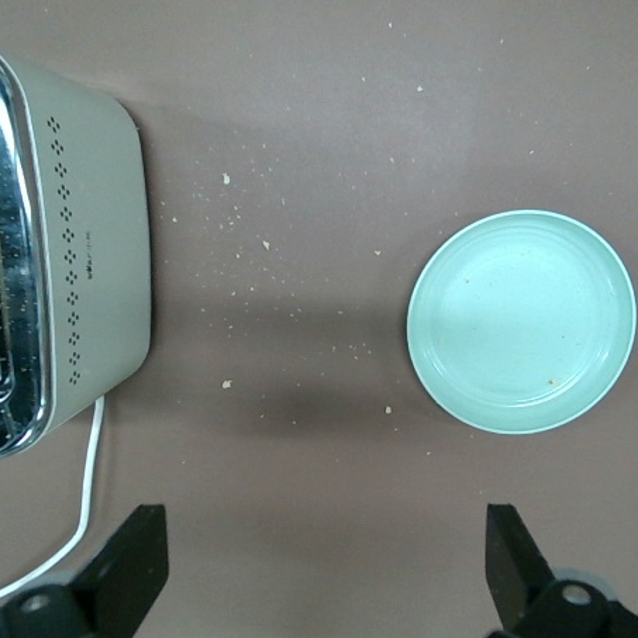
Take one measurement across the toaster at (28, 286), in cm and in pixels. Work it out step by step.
True size ≈ 22.6 cm
Edge pixels: (28, 64), (28, 445)
Apparent size = 445 - 64 = 381 px
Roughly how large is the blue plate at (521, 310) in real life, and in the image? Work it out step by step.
True size ≈ 19.9 cm
Edge pixels: (407, 321), (634, 321)
Apparent size = 634 - 407 = 227 px
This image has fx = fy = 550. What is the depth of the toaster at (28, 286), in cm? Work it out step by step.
Distance = focal length × true size / apparent size = 550 × 22.6 / 381 = 32.6 cm
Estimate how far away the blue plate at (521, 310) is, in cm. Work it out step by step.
Distance = focal length × true size / apparent size = 550 × 19.9 / 227 = 48.2 cm
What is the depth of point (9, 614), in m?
0.101
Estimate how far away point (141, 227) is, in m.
0.448
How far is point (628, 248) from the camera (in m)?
0.482
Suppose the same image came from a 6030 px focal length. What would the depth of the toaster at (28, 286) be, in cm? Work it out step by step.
Distance = focal length × true size / apparent size = 6030 × 22.6 / 381 = 357.7 cm
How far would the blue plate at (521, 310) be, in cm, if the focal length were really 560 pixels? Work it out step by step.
Distance = focal length × true size / apparent size = 560 × 19.9 / 227 = 49.1 cm
